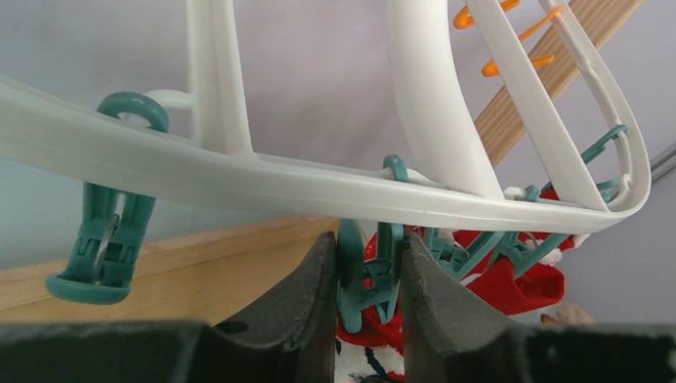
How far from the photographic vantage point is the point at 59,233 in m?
0.506

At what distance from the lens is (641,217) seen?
2.510ft

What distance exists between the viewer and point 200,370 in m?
0.041

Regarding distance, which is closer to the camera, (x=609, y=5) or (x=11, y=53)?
(x=609, y=5)

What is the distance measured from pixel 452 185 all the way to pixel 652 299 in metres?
0.798

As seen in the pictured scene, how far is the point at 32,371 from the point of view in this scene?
34 millimetres

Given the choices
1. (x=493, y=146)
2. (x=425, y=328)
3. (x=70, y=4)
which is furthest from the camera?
(x=70, y=4)

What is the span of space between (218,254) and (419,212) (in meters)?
0.479

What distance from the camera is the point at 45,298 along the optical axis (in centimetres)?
45.0

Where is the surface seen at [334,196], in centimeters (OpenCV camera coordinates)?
(-0.1, 0.1, 10.1)

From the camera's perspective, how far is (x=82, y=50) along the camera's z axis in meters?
0.531

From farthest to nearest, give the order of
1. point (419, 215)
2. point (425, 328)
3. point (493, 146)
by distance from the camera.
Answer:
point (493, 146) → point (419, 215) → point (425, 328)

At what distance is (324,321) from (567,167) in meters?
0.147

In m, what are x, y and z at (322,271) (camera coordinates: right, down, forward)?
(-0.004, 0.020, 0.108)

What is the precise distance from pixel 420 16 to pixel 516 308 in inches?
5.79

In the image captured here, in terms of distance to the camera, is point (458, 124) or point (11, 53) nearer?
point (458, 124)

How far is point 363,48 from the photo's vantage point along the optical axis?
548 mm

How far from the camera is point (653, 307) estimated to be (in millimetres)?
709

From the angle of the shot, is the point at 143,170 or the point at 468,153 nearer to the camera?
the point at 143,170

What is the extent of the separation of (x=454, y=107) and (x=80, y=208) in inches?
20.40

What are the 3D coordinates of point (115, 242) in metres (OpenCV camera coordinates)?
(-0.048, 0.011, 0.099)

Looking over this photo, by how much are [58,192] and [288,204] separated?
538mm

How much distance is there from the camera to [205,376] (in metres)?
0.042
